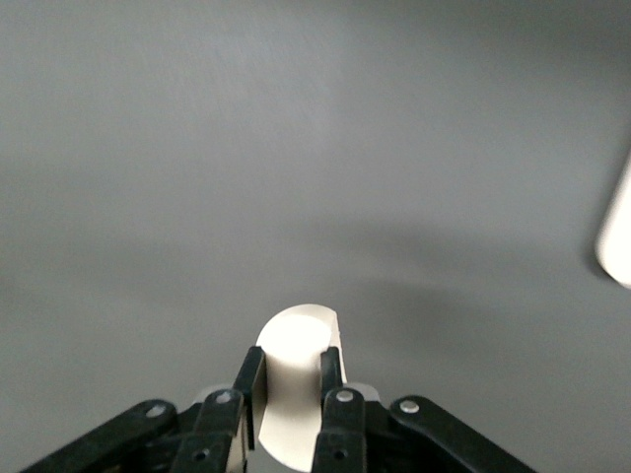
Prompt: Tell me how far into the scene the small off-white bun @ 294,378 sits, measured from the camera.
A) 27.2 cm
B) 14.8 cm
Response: B

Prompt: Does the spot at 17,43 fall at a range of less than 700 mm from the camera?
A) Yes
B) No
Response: A

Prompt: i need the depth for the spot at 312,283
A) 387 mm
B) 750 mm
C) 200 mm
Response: A

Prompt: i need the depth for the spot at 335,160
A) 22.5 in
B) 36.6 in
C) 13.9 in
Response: C

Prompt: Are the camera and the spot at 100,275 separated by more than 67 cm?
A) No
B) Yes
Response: A

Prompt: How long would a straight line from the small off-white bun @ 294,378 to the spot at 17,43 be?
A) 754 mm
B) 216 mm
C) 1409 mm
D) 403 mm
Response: D

